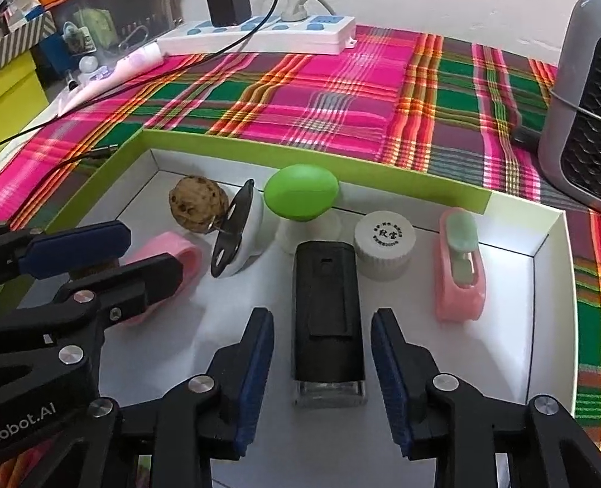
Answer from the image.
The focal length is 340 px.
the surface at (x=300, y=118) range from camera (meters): 0.239
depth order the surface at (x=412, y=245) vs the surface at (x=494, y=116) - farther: surface at (x=494, y=116)
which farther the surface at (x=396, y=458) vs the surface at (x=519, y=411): surface at (x=396, y=458)
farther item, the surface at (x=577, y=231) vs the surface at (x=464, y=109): surface at (x=464, y=109)
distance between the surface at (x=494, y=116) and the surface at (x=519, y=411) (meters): 0.239
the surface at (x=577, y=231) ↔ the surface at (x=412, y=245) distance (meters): 0.116
